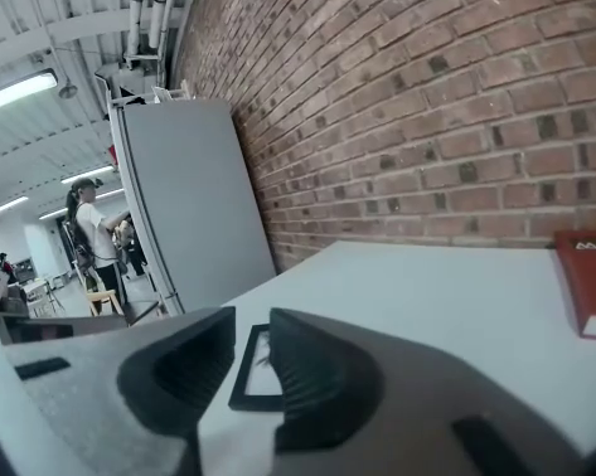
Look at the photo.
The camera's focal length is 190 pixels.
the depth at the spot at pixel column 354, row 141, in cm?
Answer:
Roughly 50.6 cm.
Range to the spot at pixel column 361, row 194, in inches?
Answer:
It's 22.2 in away.
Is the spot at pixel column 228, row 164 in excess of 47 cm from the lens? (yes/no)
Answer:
yes
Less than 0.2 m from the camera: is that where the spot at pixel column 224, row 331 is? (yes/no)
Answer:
yes
